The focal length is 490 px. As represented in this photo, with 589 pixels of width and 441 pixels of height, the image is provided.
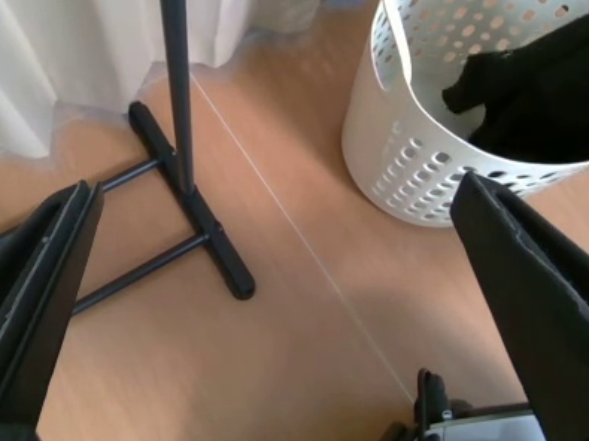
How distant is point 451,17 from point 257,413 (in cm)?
72.8

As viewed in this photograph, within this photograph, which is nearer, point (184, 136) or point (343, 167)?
point (184, 136)

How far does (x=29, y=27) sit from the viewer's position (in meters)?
0.645

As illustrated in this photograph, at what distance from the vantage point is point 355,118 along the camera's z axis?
30.76 inches

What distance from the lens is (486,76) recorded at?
0.761 m

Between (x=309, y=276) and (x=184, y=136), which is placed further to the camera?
(x=309, y=276)

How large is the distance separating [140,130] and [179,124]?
1.003ft

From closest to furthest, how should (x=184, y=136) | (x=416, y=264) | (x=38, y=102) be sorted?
(x=184, y=136) < (x=38, y=102) < (x=416, y=264)

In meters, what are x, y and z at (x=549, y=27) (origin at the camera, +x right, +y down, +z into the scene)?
(0.408, -0.312, 0.829)

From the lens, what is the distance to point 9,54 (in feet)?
2.049

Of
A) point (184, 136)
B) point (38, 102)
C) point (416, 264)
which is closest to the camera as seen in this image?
point (184, 136)

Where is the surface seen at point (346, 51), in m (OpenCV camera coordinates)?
(0.104, -0.350, 1.020)

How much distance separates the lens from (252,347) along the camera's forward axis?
783 millimetres

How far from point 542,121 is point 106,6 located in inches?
23.58

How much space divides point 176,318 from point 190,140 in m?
0.302

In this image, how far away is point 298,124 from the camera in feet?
3.085

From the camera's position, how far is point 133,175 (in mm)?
826

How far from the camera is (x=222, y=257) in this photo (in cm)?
79.3

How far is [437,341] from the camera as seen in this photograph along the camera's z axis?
0.839m

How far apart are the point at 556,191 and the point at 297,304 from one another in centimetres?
55.0

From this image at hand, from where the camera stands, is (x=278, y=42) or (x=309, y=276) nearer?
(x=309, y=276)

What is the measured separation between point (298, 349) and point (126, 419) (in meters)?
0.287

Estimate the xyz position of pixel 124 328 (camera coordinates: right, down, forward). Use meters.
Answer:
(-0.272, 0.172, 0.758)
